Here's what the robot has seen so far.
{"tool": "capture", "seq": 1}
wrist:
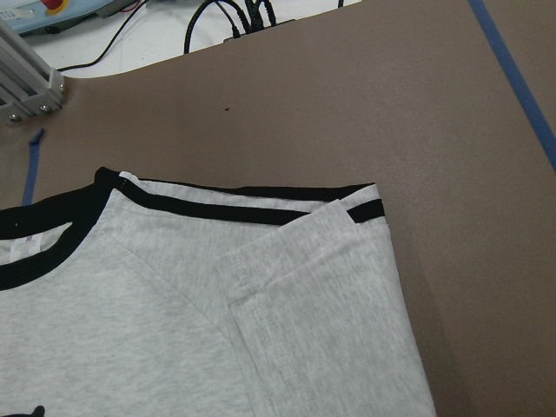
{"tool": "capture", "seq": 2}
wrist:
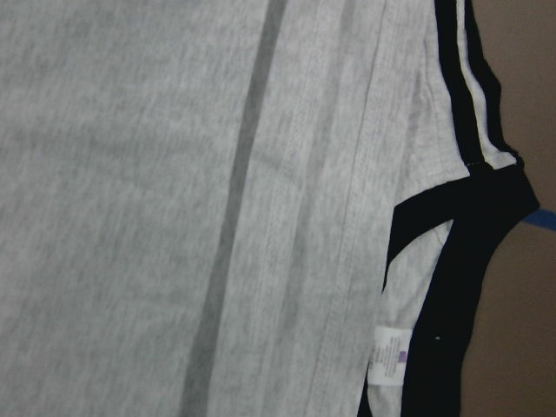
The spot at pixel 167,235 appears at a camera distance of 162 millimeters.
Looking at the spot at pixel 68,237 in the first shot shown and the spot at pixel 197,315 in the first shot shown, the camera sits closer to the spot at pixel 197,315 in the first shot shown.
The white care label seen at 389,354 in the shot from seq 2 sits 184 millimeters from the camera.
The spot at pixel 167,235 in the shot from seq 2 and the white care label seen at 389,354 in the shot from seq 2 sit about 113 millimeters from each other.
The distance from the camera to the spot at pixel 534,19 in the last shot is 227 millimeters.
